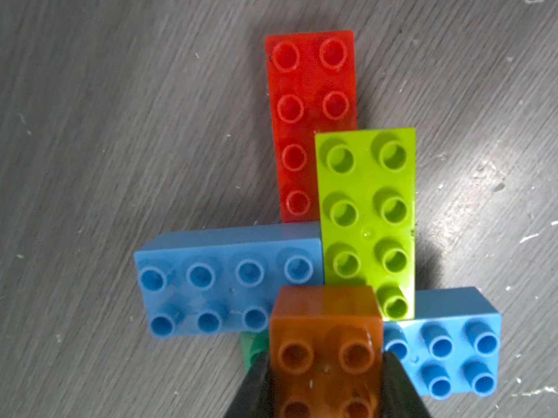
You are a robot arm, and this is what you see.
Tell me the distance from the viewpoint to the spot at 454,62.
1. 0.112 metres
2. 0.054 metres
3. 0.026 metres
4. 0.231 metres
1. 0.112 metres
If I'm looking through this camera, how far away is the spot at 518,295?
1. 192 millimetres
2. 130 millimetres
2. 130 millimetres
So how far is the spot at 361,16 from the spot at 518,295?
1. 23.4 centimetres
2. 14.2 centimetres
2. 14.2 centimetres
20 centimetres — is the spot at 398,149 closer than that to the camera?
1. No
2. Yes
2. Yes
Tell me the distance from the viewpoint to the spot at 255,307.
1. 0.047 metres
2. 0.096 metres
2. 0.096 metres
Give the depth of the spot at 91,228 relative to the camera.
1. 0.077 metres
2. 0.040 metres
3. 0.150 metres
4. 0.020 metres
3. 0.150 metres
